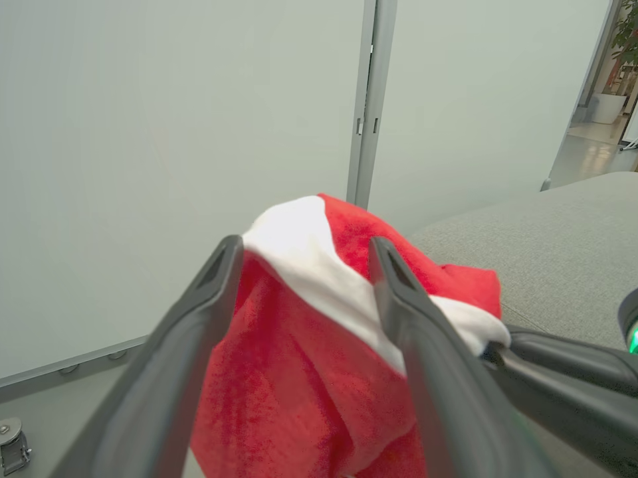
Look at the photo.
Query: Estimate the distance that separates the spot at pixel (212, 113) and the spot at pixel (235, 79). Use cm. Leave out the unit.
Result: 7
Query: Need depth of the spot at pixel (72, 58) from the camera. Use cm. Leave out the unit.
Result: 41
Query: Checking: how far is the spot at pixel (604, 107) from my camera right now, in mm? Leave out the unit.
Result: 3905
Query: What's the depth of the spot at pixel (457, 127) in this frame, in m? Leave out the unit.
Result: 0.92
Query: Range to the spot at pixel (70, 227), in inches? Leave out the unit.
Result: 20
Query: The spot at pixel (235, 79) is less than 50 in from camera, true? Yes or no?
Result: Yes.
